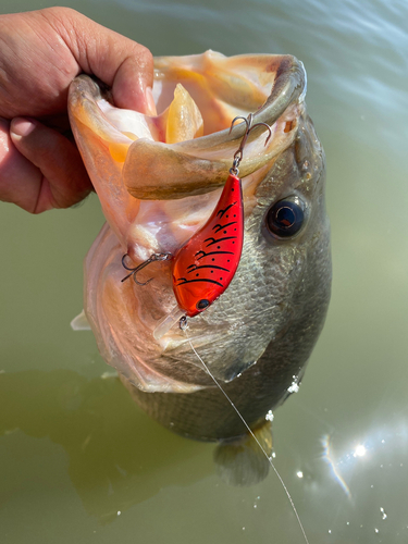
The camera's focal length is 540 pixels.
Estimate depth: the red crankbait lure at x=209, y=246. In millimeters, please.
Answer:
~215 mm.
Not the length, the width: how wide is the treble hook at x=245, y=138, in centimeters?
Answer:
~1.5 cm.
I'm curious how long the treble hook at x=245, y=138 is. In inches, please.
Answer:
~0.9 in.
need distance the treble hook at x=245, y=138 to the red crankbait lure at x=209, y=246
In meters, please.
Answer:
~0.044 m.
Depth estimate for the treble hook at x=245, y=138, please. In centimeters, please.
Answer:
~19.7 cm.
